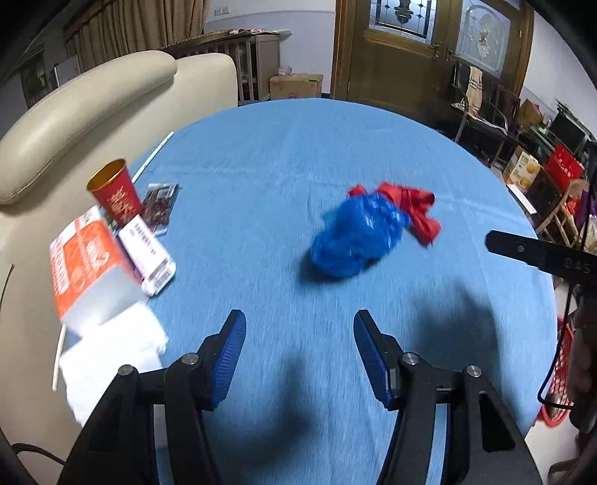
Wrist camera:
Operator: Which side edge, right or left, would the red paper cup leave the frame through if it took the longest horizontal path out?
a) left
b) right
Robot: b
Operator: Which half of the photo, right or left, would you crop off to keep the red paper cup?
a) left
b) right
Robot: b
